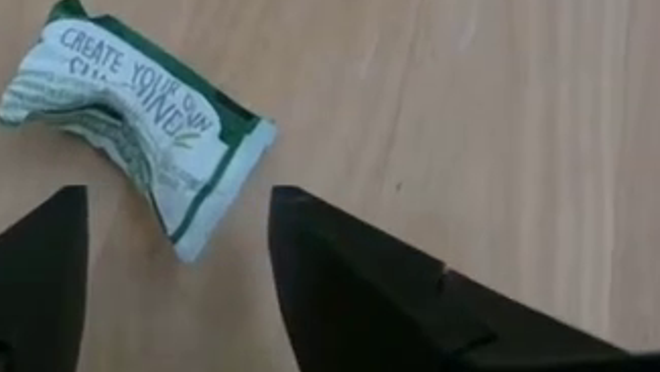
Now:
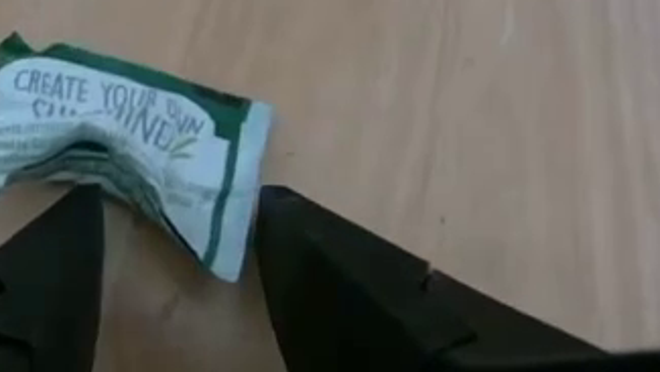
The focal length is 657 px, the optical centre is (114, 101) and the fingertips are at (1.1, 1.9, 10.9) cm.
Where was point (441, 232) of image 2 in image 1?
[397, 197]
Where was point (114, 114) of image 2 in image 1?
[137, 91]
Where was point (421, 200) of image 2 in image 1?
[384, 175]
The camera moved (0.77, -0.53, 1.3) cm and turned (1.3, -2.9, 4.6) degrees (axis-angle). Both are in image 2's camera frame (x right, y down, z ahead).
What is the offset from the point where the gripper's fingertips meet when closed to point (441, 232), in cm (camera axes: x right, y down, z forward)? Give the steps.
In image 1: (397, 197)
Lens distortion: small
With the camera's turn undone = (397, 197) rotated by (-1.3, 2.9, -4.6) degrees = (446, 190)
Parallax in y = 190 − 232 = -42 px
Pixels from centre = 190 − 101 = 89 px
Depth = (focal length × move down − pixels from centre × move ahead) ÷ parallax = (657 × (-0.53) − 89 × 1.3) ÷ (-42) = (-348.21 − 115.7) ÷ (-42) = -463.91 ÷ (-42) = 11.0 cm
Right of the camera = (x − centre x) × depth ÷ focal length = (441 − 114) × 11.0 ÷ 657 = 5.5 cm
Down from the camera = (y − centre y) × depth ÷ focal length = (232 − 101) × 11.0 ÷ 657 = 2.2 cm
Offset = (right, down, depth) − fingertips = (5.5, 2.2, 11.0) − (1.1, 1.9, 10.9) = (4.4, 0.3, 0.1) cm
Between the fingers? maybe
